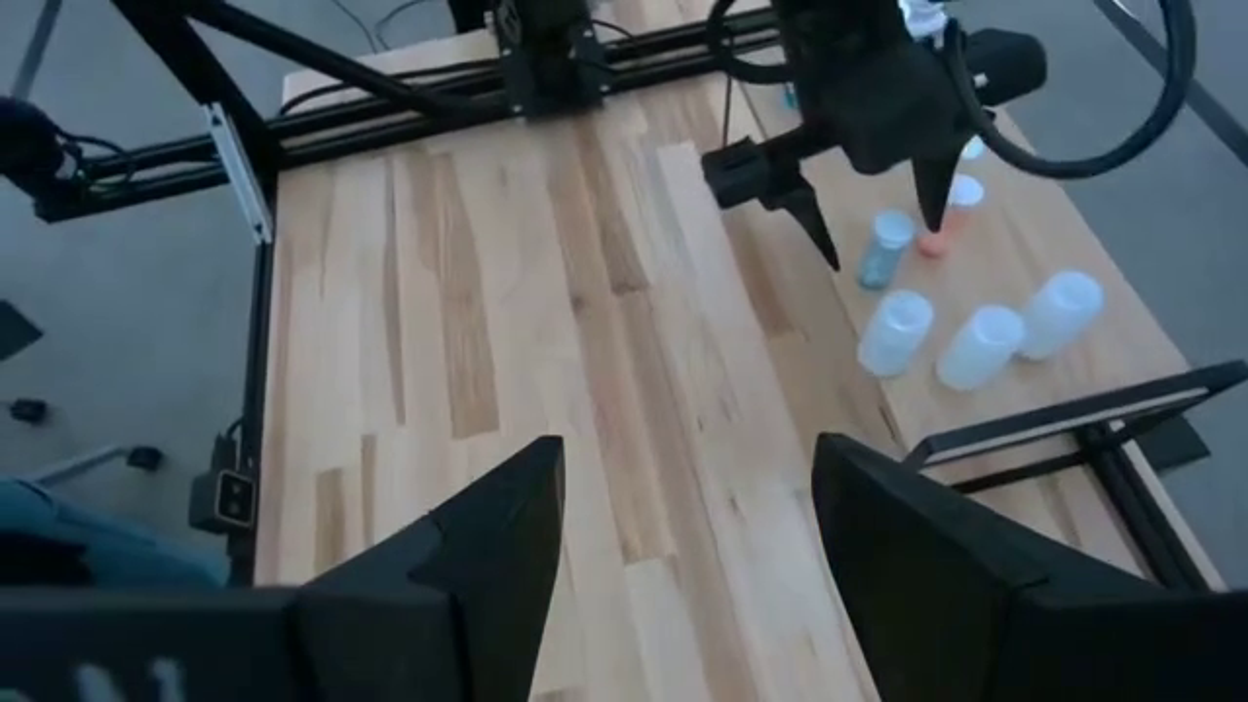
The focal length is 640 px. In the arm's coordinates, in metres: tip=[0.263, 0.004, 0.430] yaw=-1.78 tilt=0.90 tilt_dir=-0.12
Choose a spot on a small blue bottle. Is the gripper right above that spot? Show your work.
Small blue bottle: at (894, 231)
Going straight down, the gripper lands at: (712, 673)
Gap right in the picture ~ 0.133 m
Gap up in the picture ~ 0.242 m
Picture right, in the arm's axes = (cos(yaw), sin(yaw)) = (cos(-1.78), sin(-1.78)) = (-0.208, -0.978)
Picture up, in the arm's axes = (-sin(yaw), cos(yaw)) = (0.978, -0.208)
Move = gap right * picture right + gap up * picture up = 0.133 * (-0.208, -0.978) + 0.242 * (0.978, -0.208) = (0.209, -0.180) m
Goal = tip + move = (0.263, 0.004) + (0.209, -0.180) = (0.472, -0.176) m
Distance to move = sqrt(0.209**2 + (-0.180)**2) = 0.276 m
Lined up (within 0.02 m)? 0.276 >= 0.02, so no
